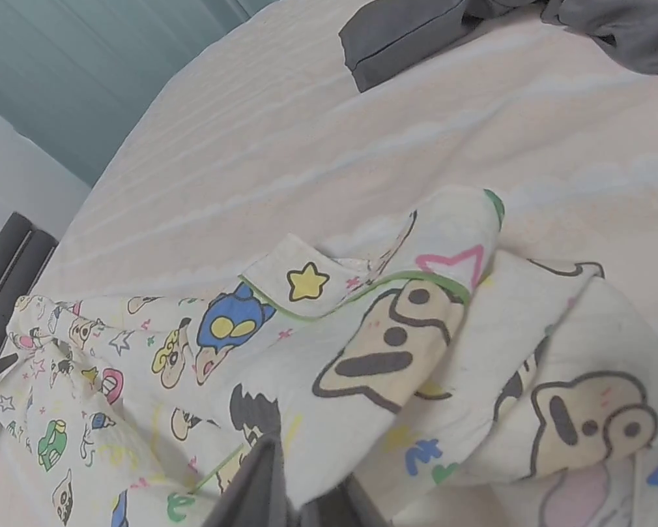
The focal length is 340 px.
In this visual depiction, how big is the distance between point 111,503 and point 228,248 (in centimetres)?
19.4

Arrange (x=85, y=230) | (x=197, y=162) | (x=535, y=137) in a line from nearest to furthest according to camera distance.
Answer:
(x=535, y=137) < (x=197, y=162) < (x=85, y=230)

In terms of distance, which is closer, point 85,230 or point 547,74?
point 547,74

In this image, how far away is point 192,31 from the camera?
1.23 m

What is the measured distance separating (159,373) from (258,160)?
0.706 ft

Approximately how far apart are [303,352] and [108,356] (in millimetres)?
220

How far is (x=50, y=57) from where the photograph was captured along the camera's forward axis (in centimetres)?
122.9

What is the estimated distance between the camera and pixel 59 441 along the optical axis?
207 millimetres

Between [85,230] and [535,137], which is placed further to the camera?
[85,230]

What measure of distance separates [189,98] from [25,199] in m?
1.80

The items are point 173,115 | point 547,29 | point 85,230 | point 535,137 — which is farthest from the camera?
point 173,115

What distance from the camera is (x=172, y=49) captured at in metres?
1.30

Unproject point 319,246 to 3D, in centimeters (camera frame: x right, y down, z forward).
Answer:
(-0.5, -1.0, 20.0)

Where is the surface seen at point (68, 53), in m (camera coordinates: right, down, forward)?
(-1.317, -1.098, 1.239)

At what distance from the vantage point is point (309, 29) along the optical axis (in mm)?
491

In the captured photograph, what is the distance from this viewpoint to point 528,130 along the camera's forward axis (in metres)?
0.16

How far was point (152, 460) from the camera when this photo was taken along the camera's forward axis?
14.4 cm

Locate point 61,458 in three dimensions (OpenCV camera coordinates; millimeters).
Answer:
(-209, 160, 195)

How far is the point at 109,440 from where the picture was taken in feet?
0.49

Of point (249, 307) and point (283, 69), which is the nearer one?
point (249, 307)

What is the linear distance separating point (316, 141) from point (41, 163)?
2421 mm

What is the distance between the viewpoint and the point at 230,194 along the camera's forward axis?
302 millimetres

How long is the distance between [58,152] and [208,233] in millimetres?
2391
